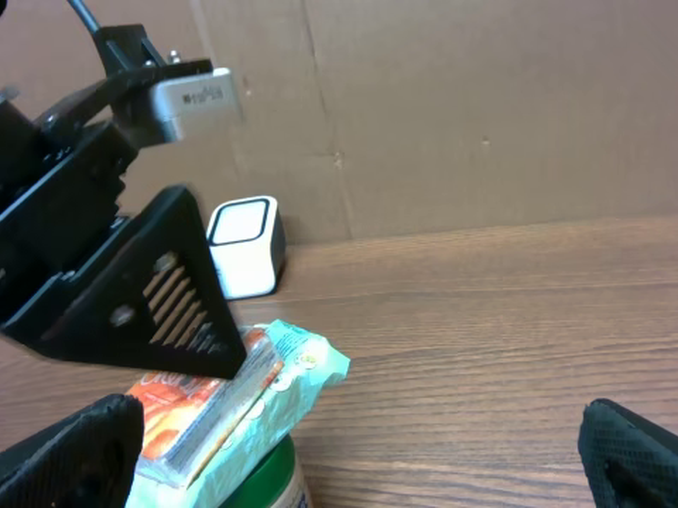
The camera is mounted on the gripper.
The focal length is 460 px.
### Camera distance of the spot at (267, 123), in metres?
0.615 m.

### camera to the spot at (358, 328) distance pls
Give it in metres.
0.455 m.

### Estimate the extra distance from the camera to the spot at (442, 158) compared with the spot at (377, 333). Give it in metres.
0.135 m.

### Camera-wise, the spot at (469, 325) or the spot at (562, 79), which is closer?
The spot at (469, 325).

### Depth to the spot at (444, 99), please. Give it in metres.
0.543 m.

